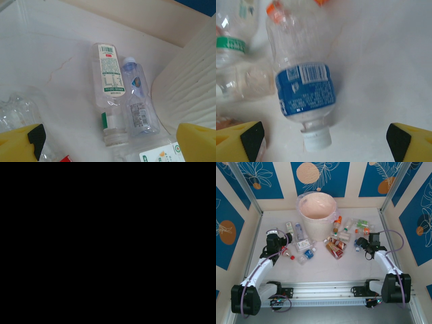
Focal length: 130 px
**Question:** Is 40 cm more than the distance from the fingertips to the white-labelled bottle near 108,72?
**Answer:** yes

